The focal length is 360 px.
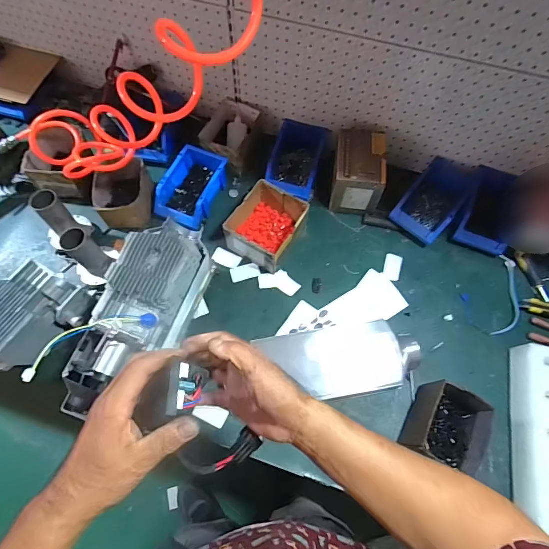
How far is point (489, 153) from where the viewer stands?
31.31 inches

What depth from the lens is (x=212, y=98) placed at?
0.913 meters

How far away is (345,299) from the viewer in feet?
2.645

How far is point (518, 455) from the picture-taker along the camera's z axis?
67.4 cm

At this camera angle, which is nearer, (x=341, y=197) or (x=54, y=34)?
(x=341, y=197)

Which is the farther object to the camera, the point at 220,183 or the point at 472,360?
the point at 220,183

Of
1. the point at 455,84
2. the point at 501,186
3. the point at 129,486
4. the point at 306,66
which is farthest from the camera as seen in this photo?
the point at 501,186

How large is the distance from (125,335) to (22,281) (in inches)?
10.72

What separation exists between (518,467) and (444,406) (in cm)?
16.6

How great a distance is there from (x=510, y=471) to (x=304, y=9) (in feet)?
3.057

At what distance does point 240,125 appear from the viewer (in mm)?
908

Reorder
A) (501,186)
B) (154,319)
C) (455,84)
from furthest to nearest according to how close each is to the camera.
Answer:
(501,186), (455,84), (154,319)

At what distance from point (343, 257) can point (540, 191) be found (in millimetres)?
436

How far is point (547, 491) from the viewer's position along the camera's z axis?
0.654 meters

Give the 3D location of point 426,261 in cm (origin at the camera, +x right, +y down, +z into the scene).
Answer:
(35.1, -3.1, 84.0)

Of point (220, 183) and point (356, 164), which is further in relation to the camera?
point (220, 183)

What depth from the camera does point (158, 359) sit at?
1.140 feet

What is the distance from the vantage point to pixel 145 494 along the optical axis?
4.168 feet

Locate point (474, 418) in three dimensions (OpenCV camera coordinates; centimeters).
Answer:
(36.9, 26.6, 66.9)

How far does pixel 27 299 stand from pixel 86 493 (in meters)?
0.517

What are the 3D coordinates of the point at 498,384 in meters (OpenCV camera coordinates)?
(0.456, 0.223, 0.738)

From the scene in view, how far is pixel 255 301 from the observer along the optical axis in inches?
32.15

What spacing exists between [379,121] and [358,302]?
0.410 m
